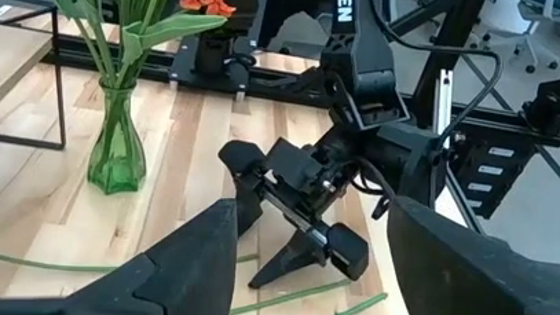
The z-distance from the camera to pixel (50, 174) is 49.8 centimetres.
Measured from the camera, pixel (246, 270) is 45.2 centimetres away.
Looking at pixel (344, 219) and pixel (403, 226), what sits nearer the lens is pixel (403, 226).
The actual distance between pixel (246, 270) and pixel (50, 174) is close to 24.9 centimetres.
Pixel (313, 175) appears at a camera distance of 40.8 centimetres.
The estimated depth of pixel (175, 70) from the camera is 70.0 centimetres.
